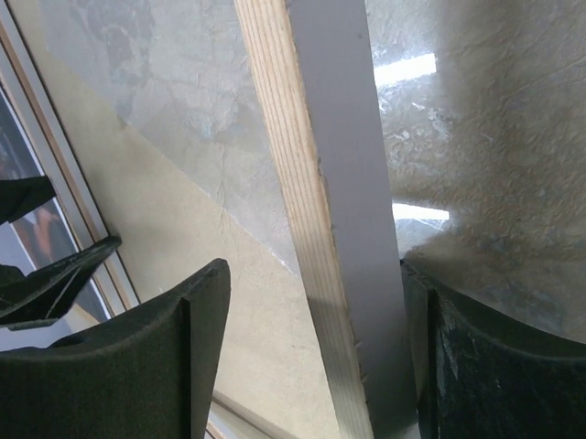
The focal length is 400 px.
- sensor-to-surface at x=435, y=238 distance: 13.4 centimetres
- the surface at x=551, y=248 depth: 10.9 centimetres
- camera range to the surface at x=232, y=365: 30.1 centimetres
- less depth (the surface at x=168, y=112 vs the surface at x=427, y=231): the surface at x=427, y=231
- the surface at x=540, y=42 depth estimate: 9.1 centimetres
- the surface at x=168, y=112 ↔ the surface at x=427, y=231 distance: 14.8 centimetres
